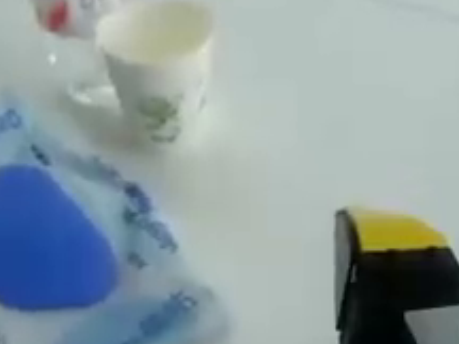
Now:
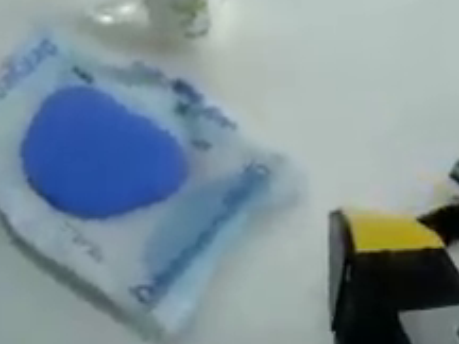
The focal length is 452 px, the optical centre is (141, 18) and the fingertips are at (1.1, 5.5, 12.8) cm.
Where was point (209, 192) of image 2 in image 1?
[129, 311]
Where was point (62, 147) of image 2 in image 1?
[0, 225]
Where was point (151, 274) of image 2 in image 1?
out of view
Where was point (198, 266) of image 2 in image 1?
out of view
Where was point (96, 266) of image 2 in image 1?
out of view
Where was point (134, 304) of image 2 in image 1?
out of view
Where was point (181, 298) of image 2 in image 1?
out of view
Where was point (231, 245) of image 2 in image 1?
out of view
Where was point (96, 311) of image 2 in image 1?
out of view
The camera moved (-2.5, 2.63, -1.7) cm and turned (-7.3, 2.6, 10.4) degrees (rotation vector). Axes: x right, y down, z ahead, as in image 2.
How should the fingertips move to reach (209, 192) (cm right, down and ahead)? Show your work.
In image 1: (129, 311)
Lens distortion: significant, but it mostly cancels in the depth
With the camera's turn undone = (129, 311) rotated by (7.3, -2.6, -10.4) degrees = (155, 235)
Shift in x = 155 - 209 = -54 px
Pixels from centre = 155 - 141 = 14 px
Depth = (focal length * move right - pixels from centre * move ahead) / shift = (452 * (-2.5) - 14 * (-1.7)) / (-54) = (-1130 - (-23.8)) / (-54) = -1106.2 / (-54) = 20.5 cm
Right of the camera ~ 3.3 cm
Down from the camera ~ 8.4 cm
Offset = (right, down, depth) - fingertips = (3.3, 8.4, 20.5) - (1.1, 5.5, 12.8) = (2.2, 2.9, 7.7) cm
Is that point where the fingertips would close? no
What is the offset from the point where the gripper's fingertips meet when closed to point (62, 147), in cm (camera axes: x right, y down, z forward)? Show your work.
In image 1: (0, 225)
Lens distortion: too large to triangulate
Depth ~ 25.4 cm
Right of the camera ~ -4.6 cm
Down from the camera ~ 7.5 cm
Offset = (right, down, depth) - fingertips = (-4.6, 7.5, 25.4) - (1.1, 5.5, 12.8) = (-5.7, 2.0, 12.6) cm
Is that point where the fingertips would close? no
